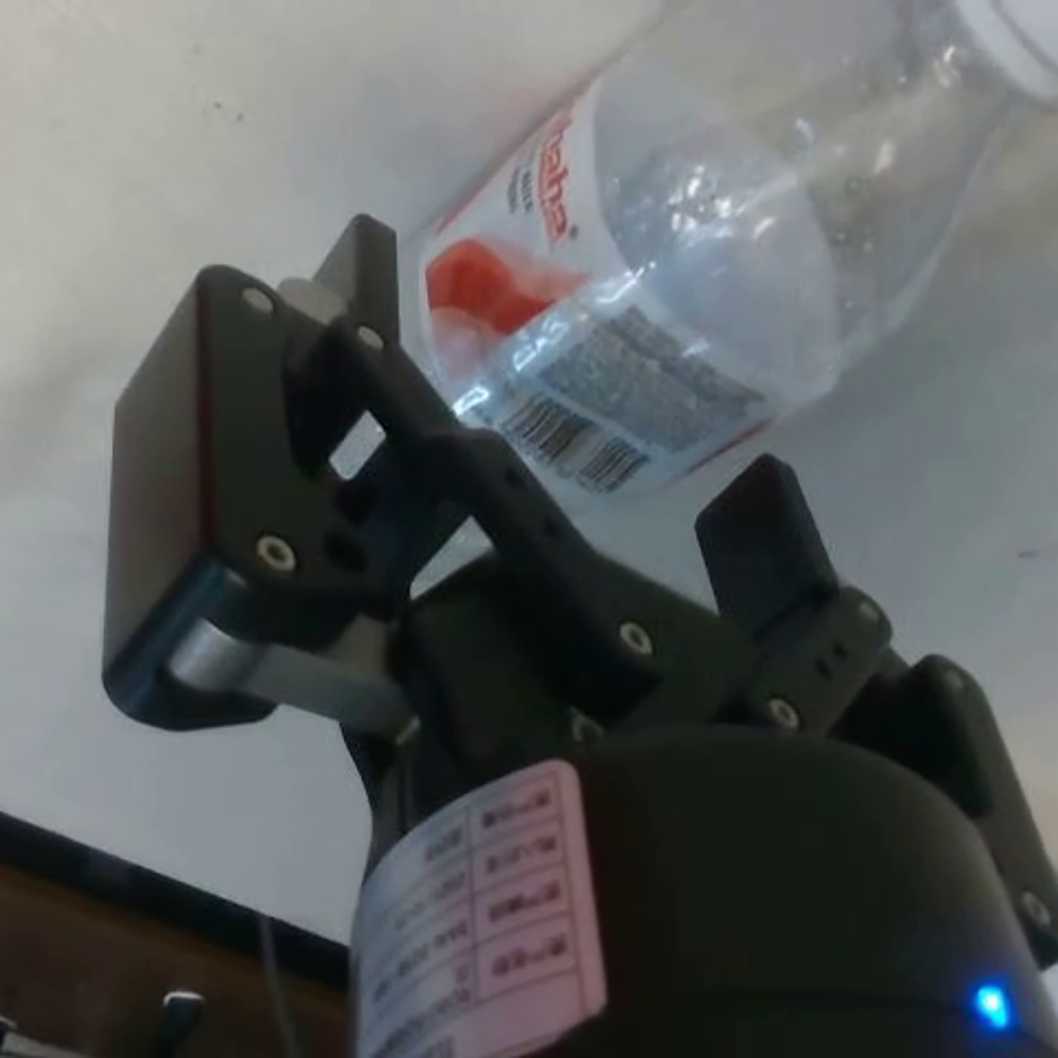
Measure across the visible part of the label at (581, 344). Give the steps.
Actual span ~ 6.3 cm
Edge pixels: (494, 176), (649, 475)
Span in the image = sqrt((649 - 494)**2 + (475 - 176)**2) = 337 px
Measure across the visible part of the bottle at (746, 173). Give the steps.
Actual span ~ 7.0 cm
Edge pixels: (631, 44), (890, 333)
Span in the image = sqrt((890 - 631)**2 + (333 - 44)**2) = 388 px
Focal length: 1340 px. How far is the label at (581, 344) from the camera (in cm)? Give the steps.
Depth = focal length * actual span / span in the image = 1340 * 6.3 / 337 = 25.1 cm
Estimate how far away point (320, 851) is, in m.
0.618
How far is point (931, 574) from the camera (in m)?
0.375
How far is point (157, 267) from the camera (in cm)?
31.6
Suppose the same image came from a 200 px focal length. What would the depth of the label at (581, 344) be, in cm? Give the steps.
Depth = focal length * actual span / span in the image = 200 * 6.3 / 337 = 3.7 cm
